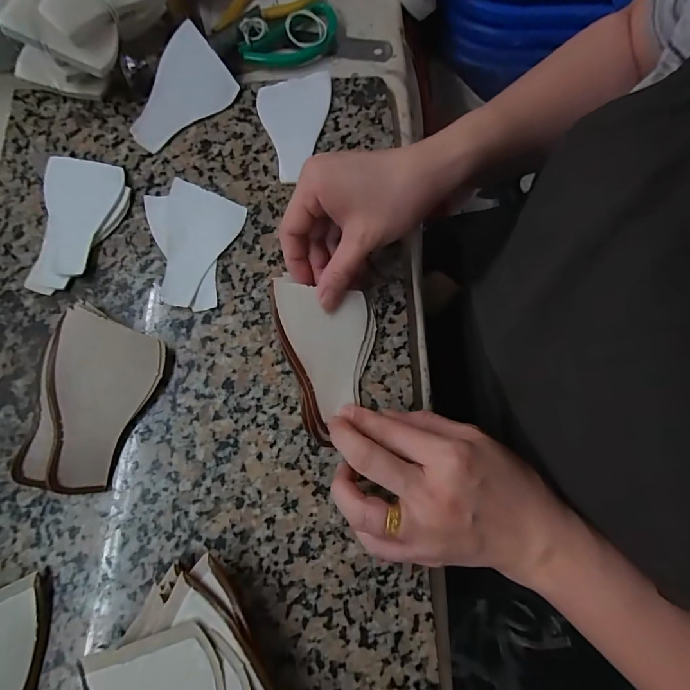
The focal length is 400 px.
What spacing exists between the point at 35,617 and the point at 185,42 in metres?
0.45

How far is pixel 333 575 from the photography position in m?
0.27

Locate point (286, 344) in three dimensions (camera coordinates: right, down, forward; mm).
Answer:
(-45, 0, 306)

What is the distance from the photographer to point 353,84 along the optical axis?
0.38 meters

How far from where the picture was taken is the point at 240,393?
0.30 m

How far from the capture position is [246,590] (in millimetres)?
262

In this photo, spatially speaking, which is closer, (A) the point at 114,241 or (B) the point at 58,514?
(B) the point at 58,514

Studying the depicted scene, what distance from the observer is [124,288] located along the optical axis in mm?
318

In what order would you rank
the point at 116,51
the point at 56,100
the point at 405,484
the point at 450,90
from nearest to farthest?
the point at 405,484, the point at 116,51, the point at 56,100, the point at 450,90

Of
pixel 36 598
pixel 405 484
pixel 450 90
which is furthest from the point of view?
pixel 450 90

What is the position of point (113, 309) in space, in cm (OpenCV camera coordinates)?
(-18.2, -2.8, 31.3)

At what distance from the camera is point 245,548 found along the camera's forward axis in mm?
270

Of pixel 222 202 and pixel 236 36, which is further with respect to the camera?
pixel 236 36

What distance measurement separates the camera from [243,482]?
282mm

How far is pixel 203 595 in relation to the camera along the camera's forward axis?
0.23m

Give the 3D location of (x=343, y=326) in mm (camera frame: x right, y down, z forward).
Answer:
(-2, -14, 307)

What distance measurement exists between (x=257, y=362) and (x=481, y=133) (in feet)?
0.72

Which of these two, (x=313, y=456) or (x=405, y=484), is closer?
(x=405, y=484)

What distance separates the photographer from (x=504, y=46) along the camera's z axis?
513 mm

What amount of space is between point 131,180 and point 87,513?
10.46 inches

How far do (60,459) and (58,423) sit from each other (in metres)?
0.03

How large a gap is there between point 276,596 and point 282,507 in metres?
0.06

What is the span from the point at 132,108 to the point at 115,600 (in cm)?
39.6
